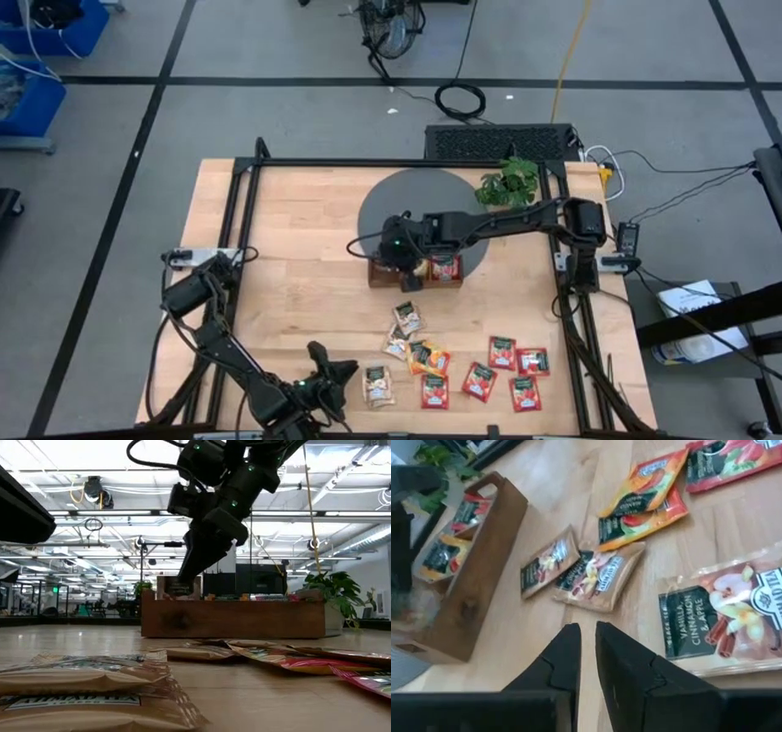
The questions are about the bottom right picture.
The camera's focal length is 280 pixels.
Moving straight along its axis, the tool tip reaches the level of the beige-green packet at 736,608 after 29 millimeters.
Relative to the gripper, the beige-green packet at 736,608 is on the right.
